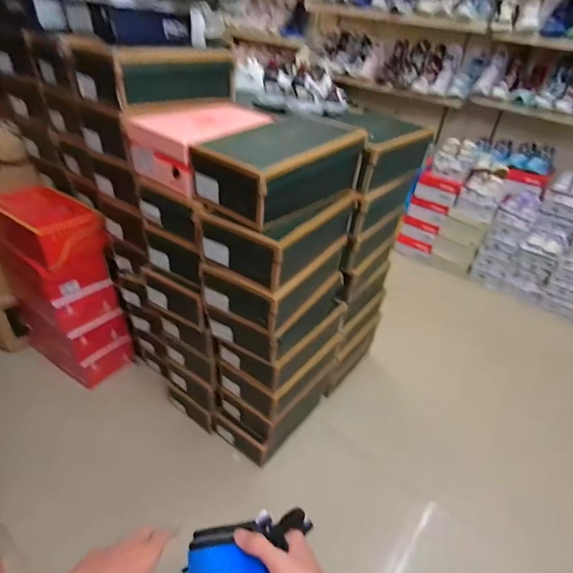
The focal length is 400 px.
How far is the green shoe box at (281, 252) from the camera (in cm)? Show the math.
Edge pixels: (201, 249), (348, 229)
Actual size ≈ 32.4 cm
Size in pixels = √((348 - 201)² + (249 - 229)²) = 148 px
Depth = focal length · actual size / size in pixels = 400 · 32.4 / 148 = 87.6 cm
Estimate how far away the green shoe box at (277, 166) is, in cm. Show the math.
Edge pixels: (195, 195), (365, 137)
Actual size ≈ 36.7 cm
Size in pixels = √((365 - 195)² + (195 - 137)²) = 180 px
Depth = focal length · actual size / size in pixels = 400 · 36.7 / 180 = 81.6 cm
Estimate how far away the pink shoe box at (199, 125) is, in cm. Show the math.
Edge pixels: (129, 145), (272, 120)
Actual size ≈ 31.9 cm
Size in pixels = √((272 - 129)² + (145 - 120)²) = 145 px
Depth = focal length · actual size / size in pixels = 400 · 31.9 / 145 = 88.0 cm
